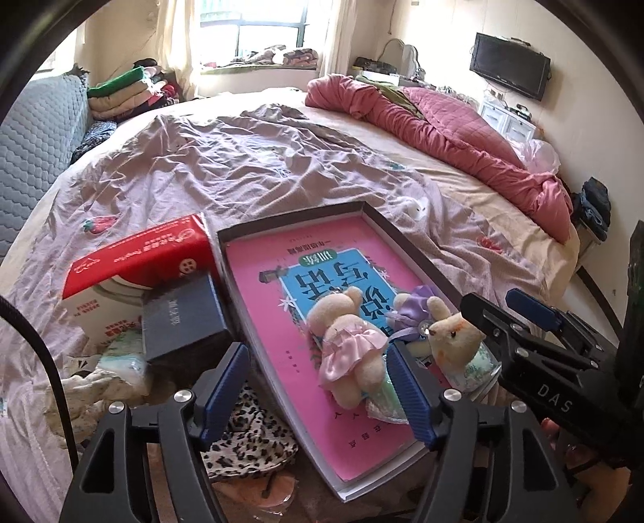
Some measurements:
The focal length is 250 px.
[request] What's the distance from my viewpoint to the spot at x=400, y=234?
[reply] Estimated at 0.314m.
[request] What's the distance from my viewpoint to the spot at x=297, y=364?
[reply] Estimated at 0.212m.
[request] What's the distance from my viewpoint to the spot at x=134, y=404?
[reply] Estimated at 0.137m.
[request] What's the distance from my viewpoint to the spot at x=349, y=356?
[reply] Estimated at 0.169m.
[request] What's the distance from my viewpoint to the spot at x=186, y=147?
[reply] Estimated at 0.466m.
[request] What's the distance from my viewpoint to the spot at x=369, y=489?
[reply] Estimated at 0.123m.
